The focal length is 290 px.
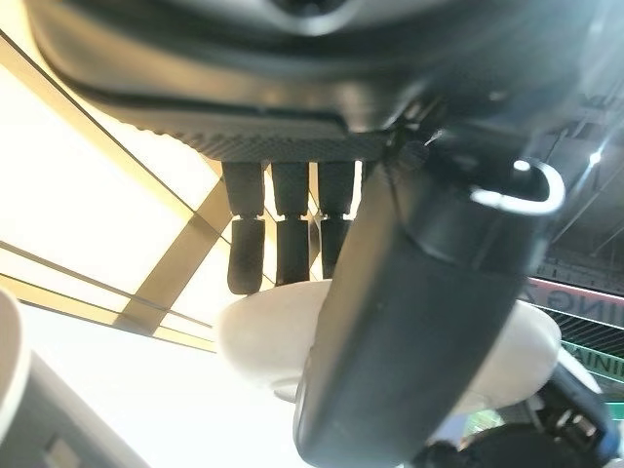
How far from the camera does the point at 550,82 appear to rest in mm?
50

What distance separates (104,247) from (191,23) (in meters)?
0.80

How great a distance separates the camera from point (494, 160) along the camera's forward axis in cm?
5.6

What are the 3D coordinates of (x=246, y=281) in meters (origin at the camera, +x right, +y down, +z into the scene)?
(-0.034, 0.015, 0.127)

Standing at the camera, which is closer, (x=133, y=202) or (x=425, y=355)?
(x=425, y=355)

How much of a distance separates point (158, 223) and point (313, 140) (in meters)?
0.81

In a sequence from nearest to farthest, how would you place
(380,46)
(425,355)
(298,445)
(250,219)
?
(380,46) → (425,355) → (298,445) → (250,219)

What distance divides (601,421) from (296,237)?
187 millimetres

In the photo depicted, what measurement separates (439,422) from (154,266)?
87.3 cm

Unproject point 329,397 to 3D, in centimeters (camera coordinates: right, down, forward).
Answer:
(0.1, 4.0, 7.8)

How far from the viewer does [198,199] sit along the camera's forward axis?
0.83 metres

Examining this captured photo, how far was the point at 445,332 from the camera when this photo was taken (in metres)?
0.06

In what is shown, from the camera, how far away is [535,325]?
0.10 m

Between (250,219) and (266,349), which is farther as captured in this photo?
(250,219)

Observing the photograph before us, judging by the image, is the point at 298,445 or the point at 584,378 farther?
the point at 584,378

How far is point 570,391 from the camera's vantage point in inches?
5.99

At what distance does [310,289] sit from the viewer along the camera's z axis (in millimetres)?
98

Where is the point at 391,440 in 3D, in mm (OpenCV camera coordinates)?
(18, 54, 83)

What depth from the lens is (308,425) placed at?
8.7 cm

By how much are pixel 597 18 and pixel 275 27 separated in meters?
0.05

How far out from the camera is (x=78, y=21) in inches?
1.63

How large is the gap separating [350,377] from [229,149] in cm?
6.4

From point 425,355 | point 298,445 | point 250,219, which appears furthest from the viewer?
point 250,219
